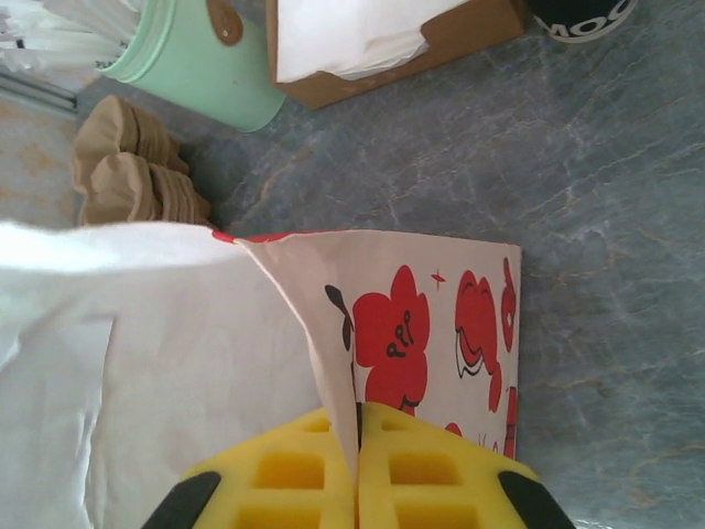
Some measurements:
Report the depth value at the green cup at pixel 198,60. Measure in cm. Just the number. 37.1
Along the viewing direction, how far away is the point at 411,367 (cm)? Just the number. 12.2
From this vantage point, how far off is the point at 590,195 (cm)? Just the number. 28.4
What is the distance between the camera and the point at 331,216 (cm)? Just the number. 40.6
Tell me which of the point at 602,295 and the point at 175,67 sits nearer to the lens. point at 602,295
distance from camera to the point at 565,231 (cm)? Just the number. 29.0
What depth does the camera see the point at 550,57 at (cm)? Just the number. 30.6
